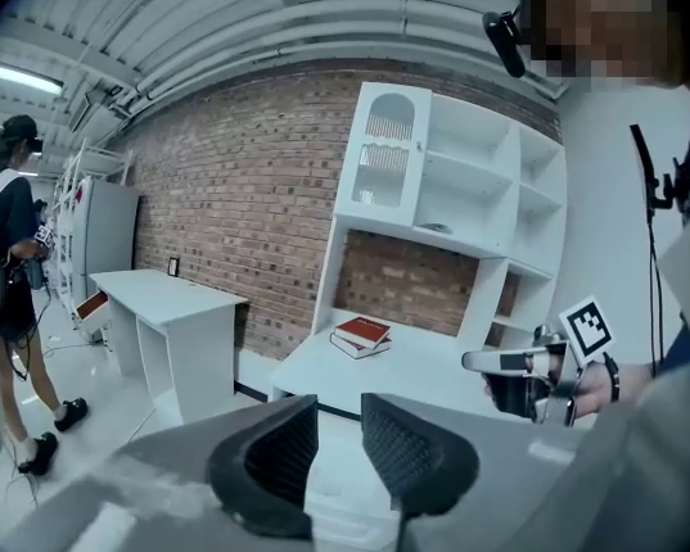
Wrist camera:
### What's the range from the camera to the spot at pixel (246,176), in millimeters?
1141mm

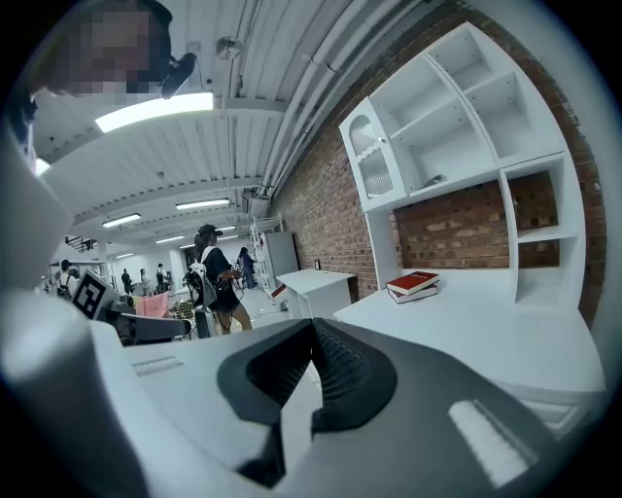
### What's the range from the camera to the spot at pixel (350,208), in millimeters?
1404mm

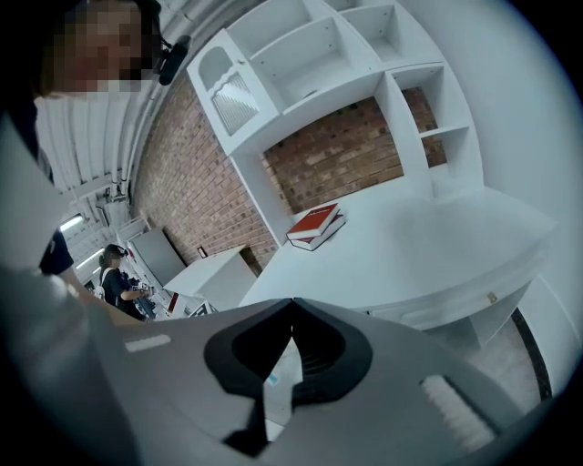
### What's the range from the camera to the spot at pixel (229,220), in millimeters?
1160mm

